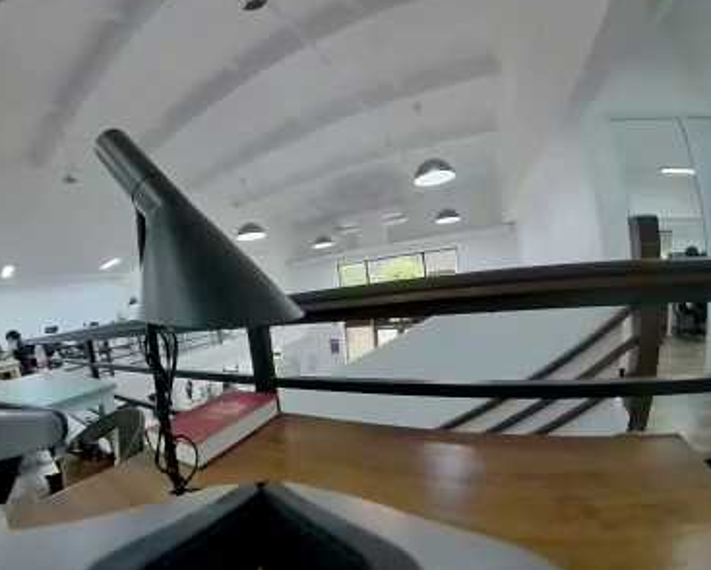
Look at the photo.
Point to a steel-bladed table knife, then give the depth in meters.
There isn't a steel-bladed table knife in this view.
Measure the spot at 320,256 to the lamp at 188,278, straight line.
Around 7.749 m
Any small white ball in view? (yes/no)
No
